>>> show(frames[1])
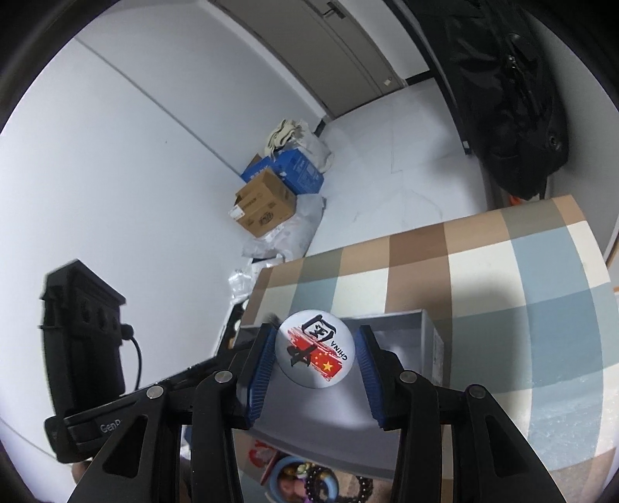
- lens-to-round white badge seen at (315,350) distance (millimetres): 107
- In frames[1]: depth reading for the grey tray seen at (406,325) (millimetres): 140
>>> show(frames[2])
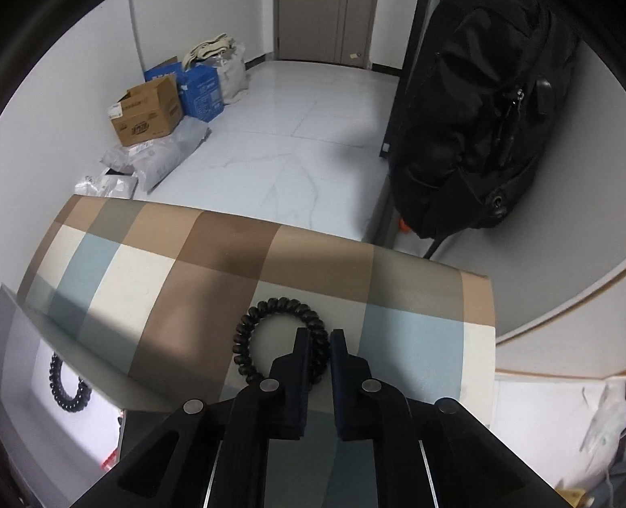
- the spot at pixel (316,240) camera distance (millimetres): 156
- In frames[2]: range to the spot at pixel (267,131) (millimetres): 981
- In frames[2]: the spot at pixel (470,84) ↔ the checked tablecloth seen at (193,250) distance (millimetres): 267
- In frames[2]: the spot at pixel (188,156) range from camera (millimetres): 884
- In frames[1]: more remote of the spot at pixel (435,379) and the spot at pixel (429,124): spot at pixel (429,124)
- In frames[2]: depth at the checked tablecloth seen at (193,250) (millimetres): 152
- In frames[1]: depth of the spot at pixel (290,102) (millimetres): 1756
